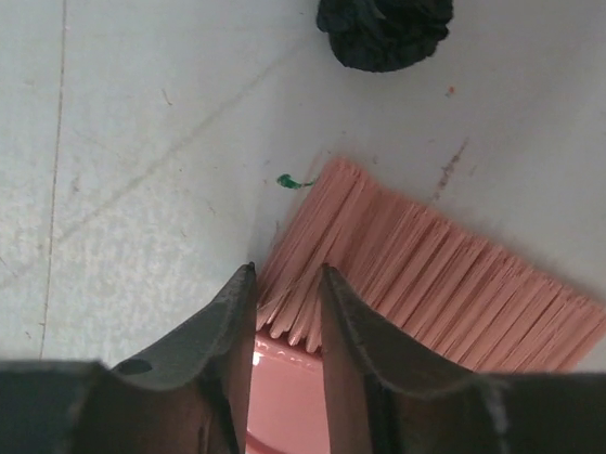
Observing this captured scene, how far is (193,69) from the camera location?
0.124 metres

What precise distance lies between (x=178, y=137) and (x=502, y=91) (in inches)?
3.68

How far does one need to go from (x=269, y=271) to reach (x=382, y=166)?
49 millimetres

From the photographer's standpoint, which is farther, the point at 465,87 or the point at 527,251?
the point at 527,251

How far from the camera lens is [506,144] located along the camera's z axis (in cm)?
14.1

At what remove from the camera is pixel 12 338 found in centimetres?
15.4

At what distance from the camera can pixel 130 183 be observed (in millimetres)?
136

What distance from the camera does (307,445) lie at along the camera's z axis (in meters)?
0.184

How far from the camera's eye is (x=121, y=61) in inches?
4.80

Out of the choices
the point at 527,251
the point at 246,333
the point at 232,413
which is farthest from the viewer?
the point at 527,251

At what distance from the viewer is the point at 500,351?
173 millimetres

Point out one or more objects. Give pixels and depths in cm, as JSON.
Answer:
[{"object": "dark wad", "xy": [388, 7], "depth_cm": 10.9}, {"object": "pink hand brush", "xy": [437, 277], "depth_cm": 16.0}]

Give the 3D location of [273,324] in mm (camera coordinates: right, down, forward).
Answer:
(-10, 33, 157)

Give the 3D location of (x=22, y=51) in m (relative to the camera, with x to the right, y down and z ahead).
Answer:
(-0.073, -0.046, 0.119)

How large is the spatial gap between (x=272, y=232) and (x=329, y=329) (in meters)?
0.040

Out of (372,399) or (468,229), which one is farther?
(468,229)

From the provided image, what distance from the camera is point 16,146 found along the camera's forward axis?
0.421 ft
